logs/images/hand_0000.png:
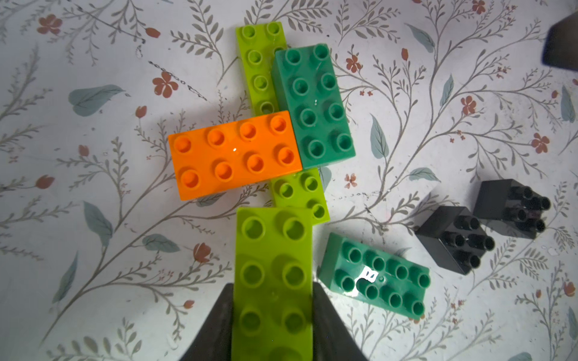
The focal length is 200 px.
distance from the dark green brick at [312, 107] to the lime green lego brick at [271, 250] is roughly 8.2 centimeters
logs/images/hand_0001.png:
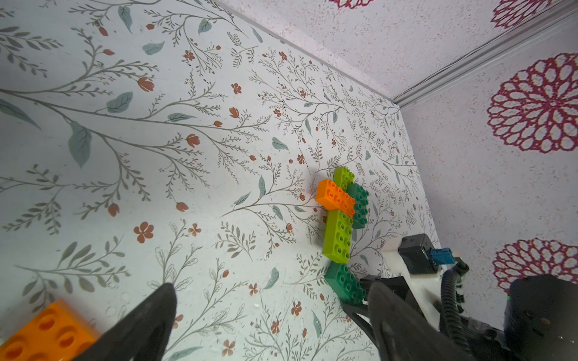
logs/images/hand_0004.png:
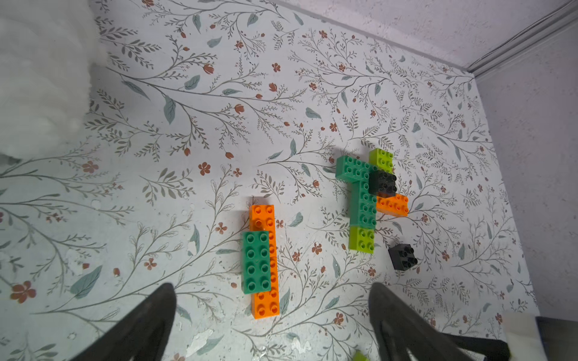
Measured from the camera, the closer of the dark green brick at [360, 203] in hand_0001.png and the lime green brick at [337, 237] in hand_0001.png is the lime green brick.
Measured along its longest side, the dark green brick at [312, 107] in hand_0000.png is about 6.8 centimeters.
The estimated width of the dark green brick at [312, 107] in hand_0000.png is 3.3 centimeters.
